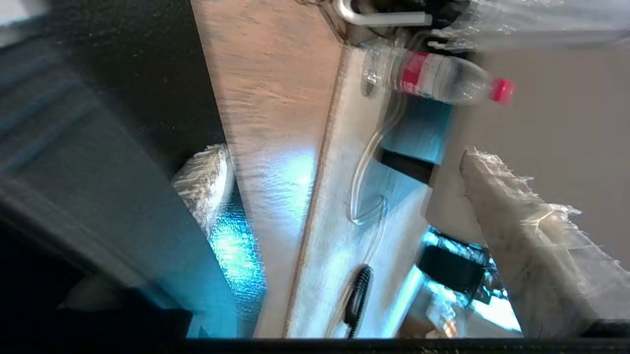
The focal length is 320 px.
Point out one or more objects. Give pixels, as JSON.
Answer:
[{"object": "red cap", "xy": [502, 91]}]

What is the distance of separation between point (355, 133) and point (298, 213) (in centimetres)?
15.8

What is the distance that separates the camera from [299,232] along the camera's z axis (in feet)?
1.657

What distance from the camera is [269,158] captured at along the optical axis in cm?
37.7

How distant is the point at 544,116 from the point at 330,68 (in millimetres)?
357

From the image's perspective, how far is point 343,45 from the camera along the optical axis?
40.2cm

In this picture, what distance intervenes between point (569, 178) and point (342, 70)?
394mm

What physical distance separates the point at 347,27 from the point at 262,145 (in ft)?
0.609

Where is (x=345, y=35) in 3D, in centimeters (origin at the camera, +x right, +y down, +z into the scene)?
(3.9, -18.2, 39.8)

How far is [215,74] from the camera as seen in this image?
0.274 m

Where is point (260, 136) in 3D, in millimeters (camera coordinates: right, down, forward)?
(-58, -47, 347)

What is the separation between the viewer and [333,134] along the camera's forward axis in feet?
1.522

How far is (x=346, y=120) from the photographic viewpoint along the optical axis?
0.476 metres

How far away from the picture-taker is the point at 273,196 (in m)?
0.415

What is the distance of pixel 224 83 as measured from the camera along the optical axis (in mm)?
282
